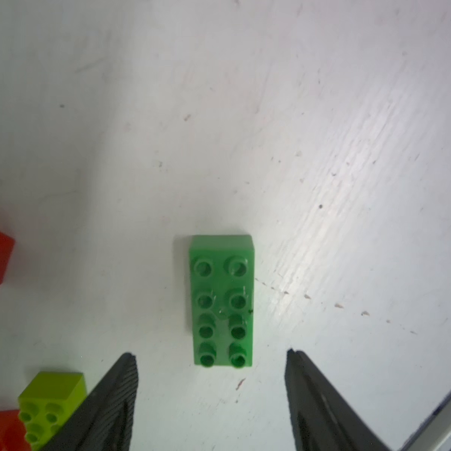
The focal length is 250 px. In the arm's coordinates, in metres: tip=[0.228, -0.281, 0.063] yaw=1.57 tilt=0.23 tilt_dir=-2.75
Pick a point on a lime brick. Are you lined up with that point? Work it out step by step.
Lime brick: at (54, 393)
Going straight down, the gripper lands at: (221, 312)
Offset right in the image: about -0.104 m
Offset up in the image: about -0.062 m
Image right, in the arm's axes = (cos(yaw), sin(yaw)) = (cos(1.57), sin(1.57)) = (0.001, 1.000)
Image up, in the arm's axes = (-sin(yaw), cos(yaw)) = (-1.000, 0.001)
Move = offset right * image right + offset up * image up = -0.104 * (0.001, 1.000) + (-0.062) * (-1.000, 0.001) = (0.062, -0.104) m
Target = tip + move = (0.228, -0.281) + (0.062, -0.104) = (0.290, -0.385) m
Length of the move = sqrt(0.062^2 + (-0.104)^2) = 0.121 m
Lined up (within 0.02 m)? 0.121 >= 0.02, so no
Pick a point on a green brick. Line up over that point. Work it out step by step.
Green brick: at (220, 254)
Going straight down, the gripper lands at: (221, 312)
Offset right in the image: about 0.000 m
Offset up in the image: about 0.029 m
Image right, in the arm's axes = (cos(yaw), sin(yaw)) = (cos(1.57), sin(1.57)) = (0.001, 1.000)
Image up, in the arm's axes = (-sin(yaw), cos(yaw)) = (-1.000, 0.001)
Move = offset right * image right + offset up * image up = 0.000 * (0.001, 1.000) + 0.029 * (-1.000, 0.001) = (-0.029, 0.000) m
Target = tip + move = (0.228, -0.281) + (-0.029, 0.000) = (0.199, -0.281) m
Length of the move = sqrt((-0.029)^2 + 0.000^2) = 0.029 m
Lined up to begin with (within 0.02 m)? 0.029 >= 0.02, so no
